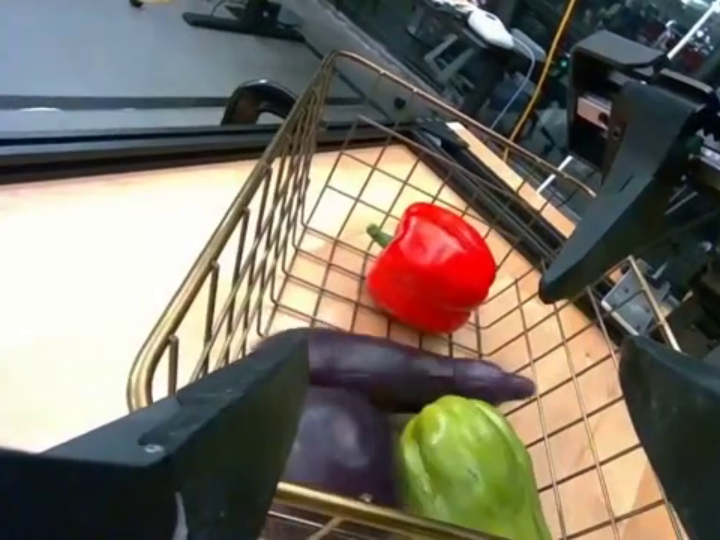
**Question:** Right or left — which way should the gripper go to back away from the purple eggplant?
**Answer:** right

**Question:** Is the purple eggplant located up or down from the red pepper at <432, 269>, as seen in the picture?
**Answer:** down

**Question:** Is the gripper's fingertip position short of the red pepper at <432, 269> after moving 40 cm forward? (yes/no)
**Answer:** no

**Question:** Which 3D move takes the green pepper at <465, 459> to the purple eggplant at <386, 393>, stated as camera left/right, up/down and forward/back distances? [centimetres]
**Answer:** left: 3.7, then up: 2.5, then forward: 2.0

